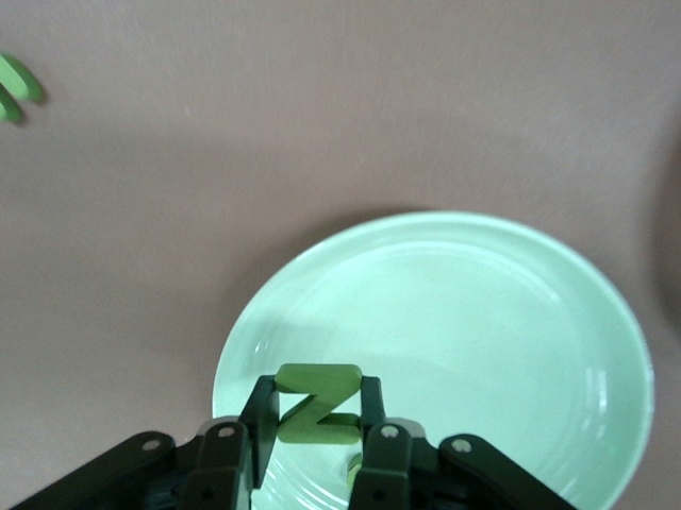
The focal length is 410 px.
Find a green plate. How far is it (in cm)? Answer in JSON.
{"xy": [495, 337], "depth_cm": 20.1}
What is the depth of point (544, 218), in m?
0.190
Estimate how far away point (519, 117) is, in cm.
17.9
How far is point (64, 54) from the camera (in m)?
0.177
